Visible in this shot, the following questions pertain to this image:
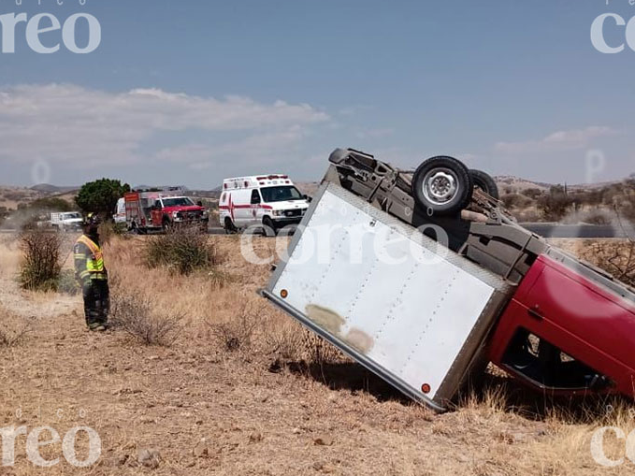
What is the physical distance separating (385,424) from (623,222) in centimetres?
1709

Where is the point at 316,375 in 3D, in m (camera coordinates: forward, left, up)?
(8.44, 0.01, -1.64)

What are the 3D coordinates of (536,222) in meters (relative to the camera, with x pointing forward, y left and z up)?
(30.39, -9.51, 0.69)

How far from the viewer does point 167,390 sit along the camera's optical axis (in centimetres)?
749

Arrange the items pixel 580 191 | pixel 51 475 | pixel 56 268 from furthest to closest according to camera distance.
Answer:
pixel 580 191 → pixel 56 268 → pixel 51 475

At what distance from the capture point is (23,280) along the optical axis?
14942 millimetres

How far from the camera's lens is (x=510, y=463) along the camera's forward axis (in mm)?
5711

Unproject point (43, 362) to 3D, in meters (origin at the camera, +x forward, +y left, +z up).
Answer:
(8.48, 3.23, -1.47)

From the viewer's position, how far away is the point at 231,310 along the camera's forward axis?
481 inches

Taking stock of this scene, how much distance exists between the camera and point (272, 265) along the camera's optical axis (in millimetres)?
19046

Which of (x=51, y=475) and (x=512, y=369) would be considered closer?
(x=51, y=475)

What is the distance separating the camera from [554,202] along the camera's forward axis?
32.3m

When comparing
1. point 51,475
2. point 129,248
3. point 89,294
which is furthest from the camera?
point 129,248

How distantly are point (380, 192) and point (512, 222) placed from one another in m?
1.42

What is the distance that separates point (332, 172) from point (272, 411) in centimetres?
261

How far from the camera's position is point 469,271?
6.69m

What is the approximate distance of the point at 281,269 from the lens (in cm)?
766

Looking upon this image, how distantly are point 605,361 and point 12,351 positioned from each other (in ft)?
22.8

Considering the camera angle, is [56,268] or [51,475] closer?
[51,475]

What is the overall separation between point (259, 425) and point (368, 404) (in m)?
1.37

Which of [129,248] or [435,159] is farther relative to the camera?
[129,248]

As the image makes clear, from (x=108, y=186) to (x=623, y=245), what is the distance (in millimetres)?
47257

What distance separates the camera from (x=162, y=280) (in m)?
16.1
